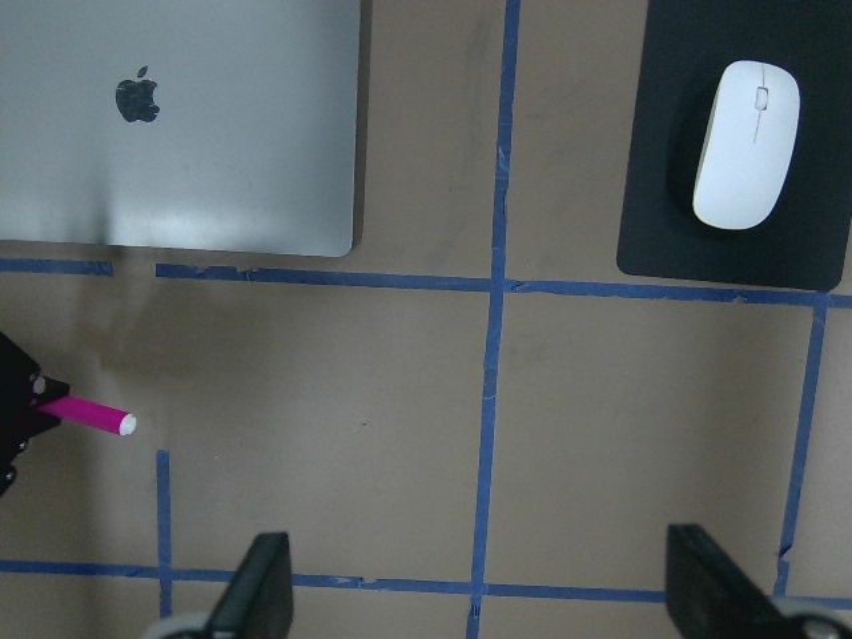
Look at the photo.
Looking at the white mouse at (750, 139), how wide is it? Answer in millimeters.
I'd say 61 mm.

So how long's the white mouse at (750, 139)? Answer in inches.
It comes to about 4.4 in.

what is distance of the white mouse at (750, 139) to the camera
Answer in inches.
That's 16.2 in.

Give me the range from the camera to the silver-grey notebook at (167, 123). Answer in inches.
17.0 in.

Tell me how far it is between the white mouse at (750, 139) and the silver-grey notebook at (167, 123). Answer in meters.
Looks like 0.397 m.

